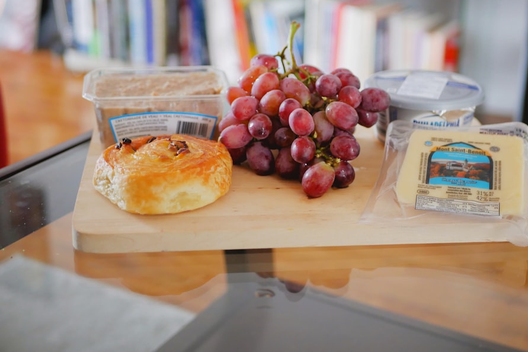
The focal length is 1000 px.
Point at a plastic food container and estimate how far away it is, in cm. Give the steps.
Position in the image: (156, 101)
Edges: (85, 98), (223, 101)
Apparent span = √((223 - 85)² + (101 - 98)²) = 138 px
Physical span ≈ 12.4 cm
Distance = focal length · physical span / apparent span = 1000 · 12.4 / 138 = 89.9 cm
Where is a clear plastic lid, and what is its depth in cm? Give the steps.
Position in the image: (427, 89)
Edges: (365, 82), (483, 95)
Apparent span = √((483 - 365)² + (95 - 82)²) = 119 px
Physical span ≈ 10.9 cm
Distance = focal length · physical span / apparent span = 1000 · 10.9 / 119 = 91.6 cm
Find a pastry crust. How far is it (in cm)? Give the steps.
Position in the image: (163, 173)
Edges: (92, 179), (231, 169)
Apparent span = √((231 - 92)² + (179 - 169)²) = 139 px
Physical span ≈ 11.0 cm
Distance = focal length · physical span / apparent span = 1000 · 11.0 / 139 = 79.1 cm
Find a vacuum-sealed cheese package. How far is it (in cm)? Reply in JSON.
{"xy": [458, 178], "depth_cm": 80.7}
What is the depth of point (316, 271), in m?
0.756
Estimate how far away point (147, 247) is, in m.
0.770
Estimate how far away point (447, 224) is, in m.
0.786
